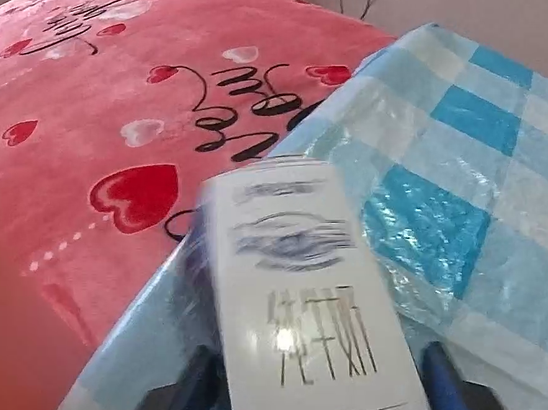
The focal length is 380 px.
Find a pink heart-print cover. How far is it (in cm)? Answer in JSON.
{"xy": [76, 97], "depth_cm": 40.1}
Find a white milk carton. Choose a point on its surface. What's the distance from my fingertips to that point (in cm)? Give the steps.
Where the fingertips would meet: at (319, 354), depth ≈ 13.1 cm
White milk carton: at (318, 345), depth ≈ 10.2 cm
Ahead = object depth - fingertip depth = 10.2 - 13.1 = -2.9 cm
Right of the fingertips ≈ 0.0 cm
Down from the fingertips ≈ -1.0 cm
Straight-line distance = √(ahead² + right² + down²) = √((-2.9)² + 0.0² + (-1.0)²) = 3.1 cm
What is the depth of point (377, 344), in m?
0.104
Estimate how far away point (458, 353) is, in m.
0.136
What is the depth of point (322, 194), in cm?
13.3
